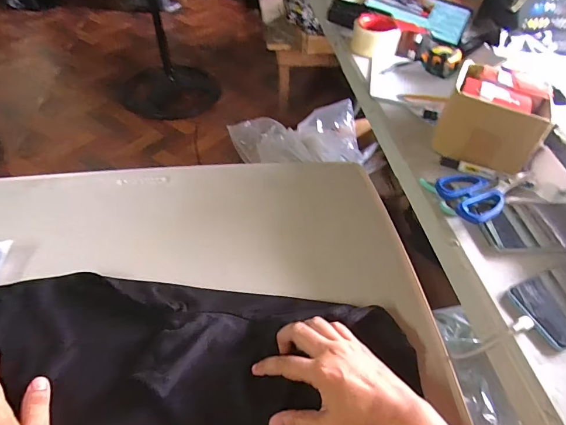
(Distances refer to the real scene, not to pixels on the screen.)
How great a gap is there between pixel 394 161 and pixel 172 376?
1.417ft

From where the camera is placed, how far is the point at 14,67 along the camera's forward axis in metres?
2.127

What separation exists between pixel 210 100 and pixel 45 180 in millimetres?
1512

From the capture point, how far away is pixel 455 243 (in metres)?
0.445

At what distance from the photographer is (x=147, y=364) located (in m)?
0.396

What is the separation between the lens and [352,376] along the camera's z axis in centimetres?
35.6

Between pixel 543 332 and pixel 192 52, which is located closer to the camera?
pixel 543 332

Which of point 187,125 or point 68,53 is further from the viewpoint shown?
point 68,53

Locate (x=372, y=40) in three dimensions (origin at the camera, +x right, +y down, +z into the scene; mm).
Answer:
(192, -366, 772)

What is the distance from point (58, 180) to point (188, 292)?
0.929 feet

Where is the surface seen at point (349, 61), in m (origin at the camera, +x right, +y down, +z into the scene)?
(0.144, -0.320, 0.777)

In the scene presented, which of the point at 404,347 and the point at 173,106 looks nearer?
the point at 404,347

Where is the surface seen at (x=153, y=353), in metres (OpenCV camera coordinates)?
(-0.135, 0.149, 0.403)

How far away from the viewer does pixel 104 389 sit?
385mm

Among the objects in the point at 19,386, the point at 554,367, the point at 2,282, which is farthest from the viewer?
the point at 2,282

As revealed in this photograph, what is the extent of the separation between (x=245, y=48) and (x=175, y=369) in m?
2.195

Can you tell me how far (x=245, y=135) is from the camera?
1.162 meters

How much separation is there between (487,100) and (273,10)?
1.580 metres

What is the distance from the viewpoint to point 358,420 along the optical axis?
1.117 ft

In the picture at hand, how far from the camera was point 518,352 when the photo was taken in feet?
1.163

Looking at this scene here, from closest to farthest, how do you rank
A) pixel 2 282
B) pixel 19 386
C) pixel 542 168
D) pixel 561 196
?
pixel 19 386 → pixel 2 282 → pixel 561 196 → pixel 542 168

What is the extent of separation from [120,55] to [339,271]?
2429mm

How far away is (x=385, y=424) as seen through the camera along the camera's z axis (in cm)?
33.1
